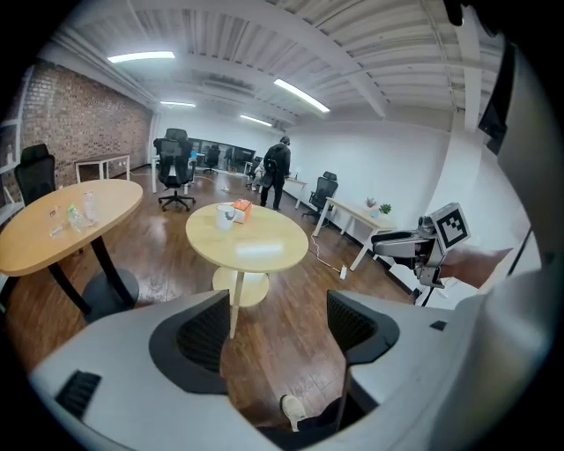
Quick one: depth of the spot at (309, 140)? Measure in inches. about 152.4 inches
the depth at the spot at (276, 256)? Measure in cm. about 49.5 centimeters
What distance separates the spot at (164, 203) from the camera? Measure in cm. about 190.6 centimeters
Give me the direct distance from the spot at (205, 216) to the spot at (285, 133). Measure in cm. about 596.2 centimeters
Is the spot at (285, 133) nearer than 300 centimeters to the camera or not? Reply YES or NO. NO
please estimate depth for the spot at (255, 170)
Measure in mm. about 4200 millimeters
